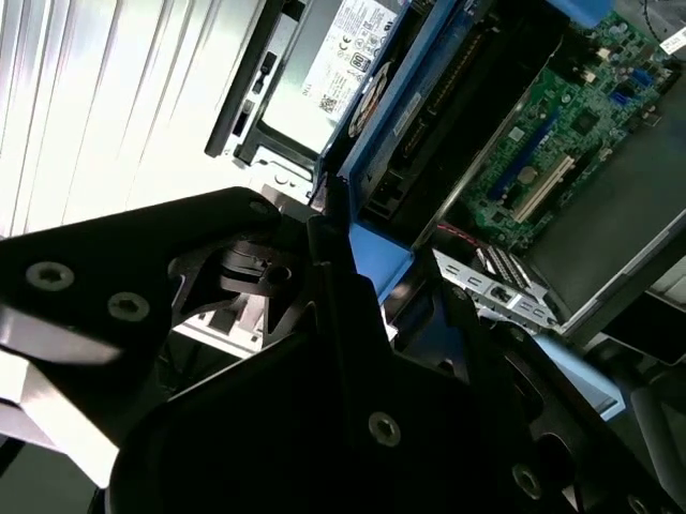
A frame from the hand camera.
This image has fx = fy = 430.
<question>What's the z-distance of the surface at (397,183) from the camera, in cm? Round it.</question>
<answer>13 centimetres.</answer>
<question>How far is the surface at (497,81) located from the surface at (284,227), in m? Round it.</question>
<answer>0.07 metres.</answer>
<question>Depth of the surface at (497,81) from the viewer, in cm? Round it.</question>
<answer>12 centimetres.</answer>
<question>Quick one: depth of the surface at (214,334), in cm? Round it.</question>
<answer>60 centimetres.</answer>
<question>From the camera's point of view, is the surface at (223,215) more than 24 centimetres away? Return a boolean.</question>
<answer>False</answer>
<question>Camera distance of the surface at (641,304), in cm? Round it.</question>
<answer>55 centimetres.</answer>
